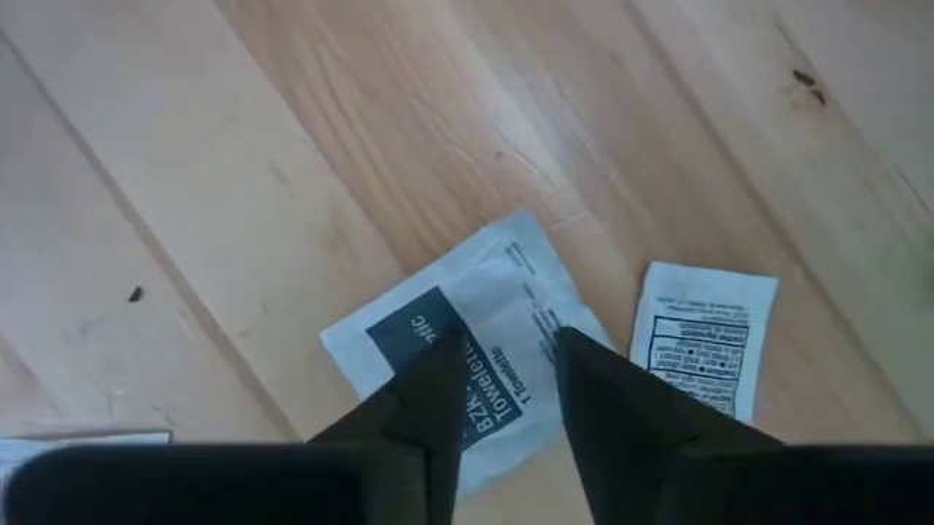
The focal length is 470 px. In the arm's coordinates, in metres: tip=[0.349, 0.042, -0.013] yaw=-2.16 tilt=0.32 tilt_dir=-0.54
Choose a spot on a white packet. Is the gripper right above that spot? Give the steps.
White packet: pixel (493, 290)
Spot straight below the gripper: (517, 344)
Error right in the image ≈ -0.005 m
Error up in the image ≈ 0.012 m
Image right, in the arm's axes = (cos(yaw), sin(yaw)) = (cos(-2.16), sin(-2.16)) = (-0.556, -0.831)
Image up, in the arm's axes = (-sin(yaw), cos(yaw)) = (0.831, -0.556)
Move = error right × image right + error up × image up = -0.005 × (-0.556, -0.831) + 0.012 × (0.831, -0.556) = (0.013, -0.003) m
Goal = tip + move = (0.349, 0.042) + (0.013, -0.003) = (0.362, 0.039) m
Distance to move = √(0.013² + (-0.003)²) = 0.013 m
Lined up (within 0.02 m)? 0.013 < 0.02, so yes
